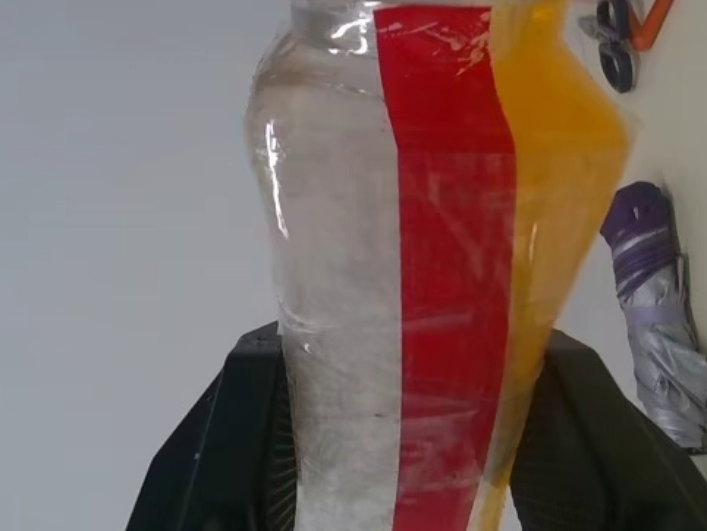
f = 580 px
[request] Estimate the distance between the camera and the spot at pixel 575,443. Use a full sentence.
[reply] The spot at pixel 575,443 lies at roughly 64mm from the camera.
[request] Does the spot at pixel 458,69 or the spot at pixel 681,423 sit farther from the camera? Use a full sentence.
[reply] Ranking the spot at pixel 458,69 and the spot at pixel 681,423 by depth, the farther comes out as the spot at pixel 681,423.
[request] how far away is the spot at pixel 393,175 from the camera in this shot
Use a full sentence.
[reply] The z-distance from the camera to the spot at pixel 393,175 is 62mm.
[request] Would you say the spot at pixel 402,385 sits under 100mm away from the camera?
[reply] yes
